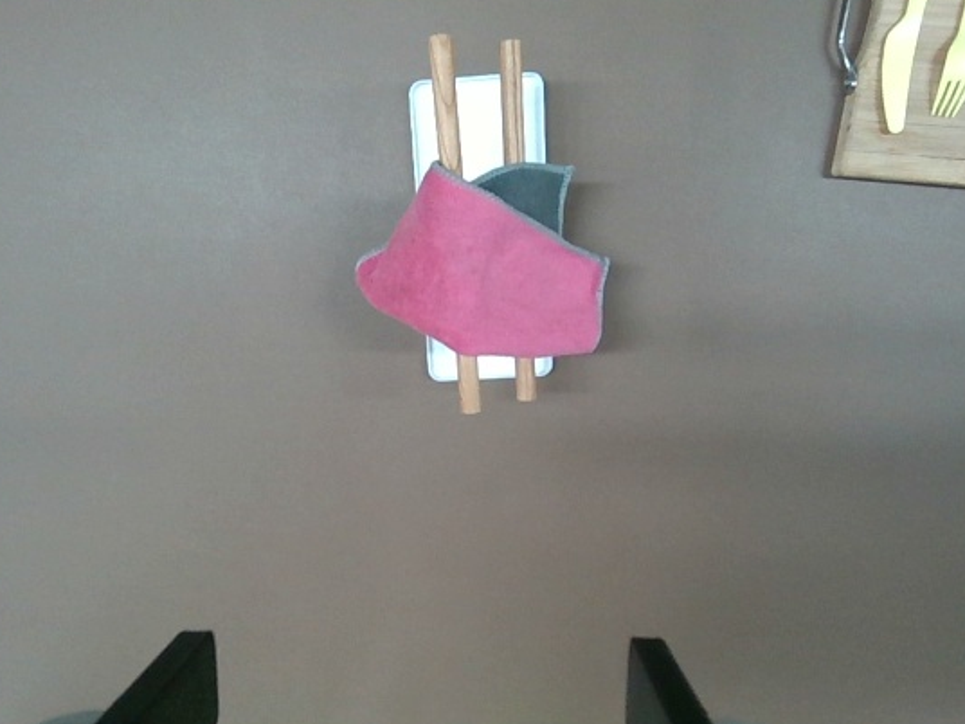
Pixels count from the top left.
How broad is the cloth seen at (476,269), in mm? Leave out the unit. 116
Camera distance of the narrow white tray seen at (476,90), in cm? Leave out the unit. 55
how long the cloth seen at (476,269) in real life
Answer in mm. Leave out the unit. 185
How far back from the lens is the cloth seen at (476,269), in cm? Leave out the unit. 46
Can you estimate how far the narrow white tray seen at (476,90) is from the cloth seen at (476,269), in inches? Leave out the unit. 7
